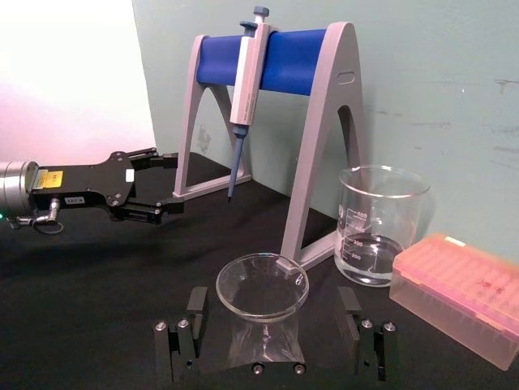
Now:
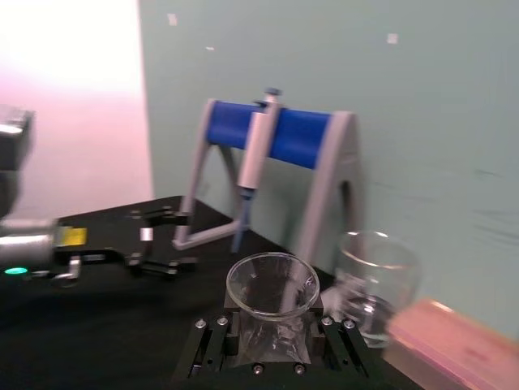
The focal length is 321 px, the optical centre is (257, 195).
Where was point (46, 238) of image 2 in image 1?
[19, 182]
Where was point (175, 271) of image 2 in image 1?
[161, 211]
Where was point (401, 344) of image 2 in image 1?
[409, 281]
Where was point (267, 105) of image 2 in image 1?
[254, 27]
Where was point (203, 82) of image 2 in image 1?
[193, 23]
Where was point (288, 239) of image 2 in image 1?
[290, 186]
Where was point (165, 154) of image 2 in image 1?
[163, 109]
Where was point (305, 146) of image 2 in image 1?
[299, 71]
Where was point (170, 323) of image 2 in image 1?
[166, 271]
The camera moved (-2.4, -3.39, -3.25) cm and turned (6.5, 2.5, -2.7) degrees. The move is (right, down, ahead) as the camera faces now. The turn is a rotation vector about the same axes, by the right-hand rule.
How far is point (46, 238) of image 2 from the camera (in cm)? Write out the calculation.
Match in image 1: (19, 182)
Lens distortion: small
With the camera's turn undone = (19, 182) rotated by (-6.5, -2.5, 2.7) degrees = (-3, 207)
Disparity in x = -3 − 46 = -49 px
Pixels from centre = -3 − 257 = -260 px
Depth = (focal length × move right − pixels from centre × move ahead) ÷ disparity = (321 × (-2.4) − (-260) × (-3.25)) ÷ (-49) = (-770.4 − 845) ÷ (-49) = -1615.4 ÷ (-49) = 33.0 cm
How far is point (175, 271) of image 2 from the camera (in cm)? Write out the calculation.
Match in image 1: (161, 211)
Lens distortion: small
With the camera's turn undone = (161, 211) rotated by (-6.5, -2.5, 2.7) degrees = (143, 243)
Disparity in x = 143 − 175 = -32 px
Pixels from centre = 143 − 257 = -114 px
Depth = (focal length × move right − pixels from centre × move ahead) ÷ disparity = (321 × (-2.4) − (-114) × (-3.25)) ÷ (-32) = (-770.4 − 370.5) ÷ (-32) = -1140.9 ÷ (-32) = 35.7 cm
